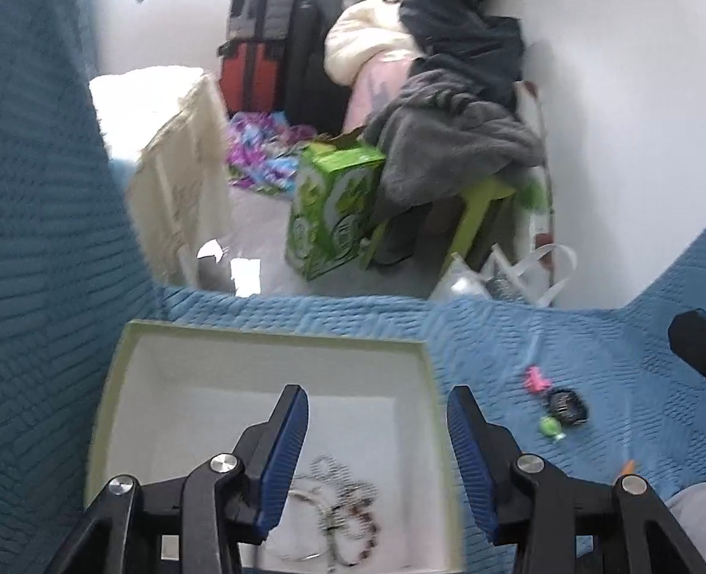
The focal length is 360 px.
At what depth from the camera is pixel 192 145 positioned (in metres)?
0.574

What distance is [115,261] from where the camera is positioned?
290mm

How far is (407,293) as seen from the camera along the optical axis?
3.435ft

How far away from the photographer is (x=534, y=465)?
2.75 inches

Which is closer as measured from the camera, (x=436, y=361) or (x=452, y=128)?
(x=436, y=361)

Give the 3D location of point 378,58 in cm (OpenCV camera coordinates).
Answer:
(6.6, -67.1, 92.3)

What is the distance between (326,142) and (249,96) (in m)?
0.846

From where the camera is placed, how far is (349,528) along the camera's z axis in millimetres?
271

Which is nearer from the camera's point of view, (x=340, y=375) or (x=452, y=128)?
(x=340, y=375)

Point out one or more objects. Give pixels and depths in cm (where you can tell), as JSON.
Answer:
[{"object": "green carton", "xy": [331, 216], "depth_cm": 87.9}, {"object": "red bead bracelet", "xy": [346, 511]}, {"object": "pale green box", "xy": [116, 375], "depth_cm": 22.7}, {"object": "black beaded ring", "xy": [566, 408]}, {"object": "white-draped table", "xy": [184, 186], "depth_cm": 55.9}, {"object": "plastic bag", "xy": [503, 275], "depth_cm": 76.1}]

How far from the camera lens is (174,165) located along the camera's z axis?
1.658ft

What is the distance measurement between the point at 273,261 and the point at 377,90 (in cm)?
58.7

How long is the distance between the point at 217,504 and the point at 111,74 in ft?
8.504

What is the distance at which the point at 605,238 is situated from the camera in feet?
2.197

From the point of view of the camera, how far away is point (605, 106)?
63.4 cm

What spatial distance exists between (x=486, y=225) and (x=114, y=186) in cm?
75.2

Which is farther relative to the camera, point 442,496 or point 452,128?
point 452,128

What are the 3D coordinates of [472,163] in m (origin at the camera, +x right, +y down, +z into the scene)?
(0.231, -0.245, 0.663)
